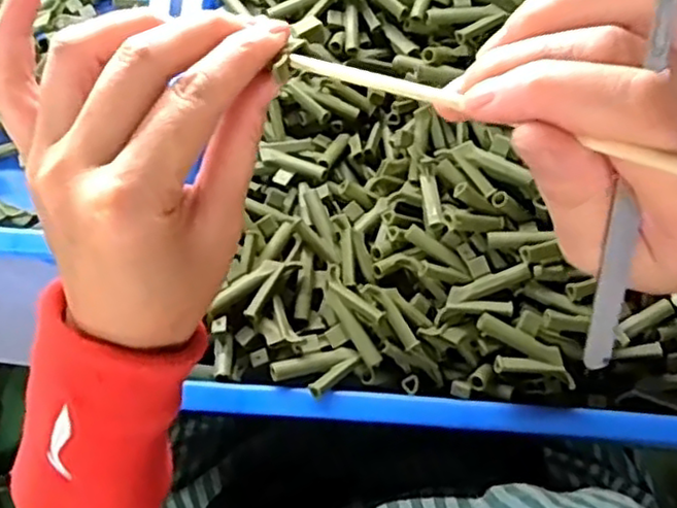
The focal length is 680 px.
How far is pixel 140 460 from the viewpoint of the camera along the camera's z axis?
0.28 m

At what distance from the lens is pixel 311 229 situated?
1.482 ft

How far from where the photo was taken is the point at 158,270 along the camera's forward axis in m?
0.23

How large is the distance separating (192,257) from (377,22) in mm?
329

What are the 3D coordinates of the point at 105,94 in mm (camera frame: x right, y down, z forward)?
(-76, -53, 220)

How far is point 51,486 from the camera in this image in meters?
0.28

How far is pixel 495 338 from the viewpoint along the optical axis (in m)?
0.42

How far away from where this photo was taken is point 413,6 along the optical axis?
48.3 centimetres

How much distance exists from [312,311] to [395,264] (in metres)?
0.06

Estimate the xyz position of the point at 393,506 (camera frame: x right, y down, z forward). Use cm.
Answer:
(3.3, 15.2, 42.7)

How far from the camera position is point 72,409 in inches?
10.25

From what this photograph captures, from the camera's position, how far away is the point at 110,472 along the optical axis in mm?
272

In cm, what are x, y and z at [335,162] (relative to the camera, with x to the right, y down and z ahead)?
(-0.3, -6.9, 49.6)

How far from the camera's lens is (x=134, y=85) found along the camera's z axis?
0.22 metres
